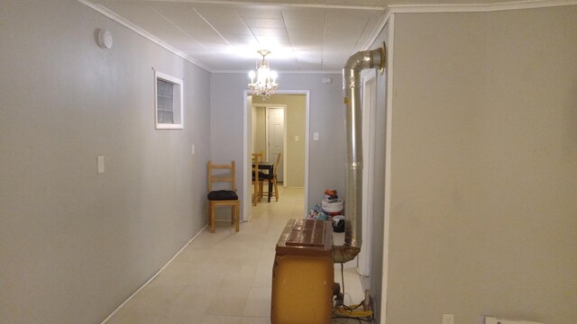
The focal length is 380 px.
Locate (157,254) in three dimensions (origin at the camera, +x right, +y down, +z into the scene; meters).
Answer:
(-1.22, 0.86, 3.53)

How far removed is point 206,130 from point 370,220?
2.71 meters

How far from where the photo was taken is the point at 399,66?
7.28 feet

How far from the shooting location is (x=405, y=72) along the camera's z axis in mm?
2223

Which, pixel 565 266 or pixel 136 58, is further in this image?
pixel 136 58

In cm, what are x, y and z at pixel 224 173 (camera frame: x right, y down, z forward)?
(-92, 16, 548)

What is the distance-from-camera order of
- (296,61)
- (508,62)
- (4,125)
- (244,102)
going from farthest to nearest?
(244,102) → (296,61) → (508,62) → (4,125)

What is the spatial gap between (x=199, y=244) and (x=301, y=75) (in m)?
2.66

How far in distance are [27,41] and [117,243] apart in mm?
1488

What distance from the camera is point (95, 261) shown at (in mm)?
2475

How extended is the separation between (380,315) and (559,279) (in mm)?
1045

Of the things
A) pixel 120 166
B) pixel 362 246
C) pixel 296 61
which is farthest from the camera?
pixel 296 61

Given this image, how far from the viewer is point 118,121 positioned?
108 inches

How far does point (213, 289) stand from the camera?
326 cm

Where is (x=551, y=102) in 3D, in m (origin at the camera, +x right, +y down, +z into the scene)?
(1.47, -0.33, 2.12)

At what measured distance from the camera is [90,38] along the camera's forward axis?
7.88 feet

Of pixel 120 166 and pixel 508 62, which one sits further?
pixel 120 166

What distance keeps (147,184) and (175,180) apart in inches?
28.1

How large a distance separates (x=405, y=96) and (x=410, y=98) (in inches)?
1.3

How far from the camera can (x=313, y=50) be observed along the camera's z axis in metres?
3.80

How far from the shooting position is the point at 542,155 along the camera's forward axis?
216cm

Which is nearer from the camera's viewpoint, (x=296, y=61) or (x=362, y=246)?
(x=362, y=246)

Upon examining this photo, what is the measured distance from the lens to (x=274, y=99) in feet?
27.9
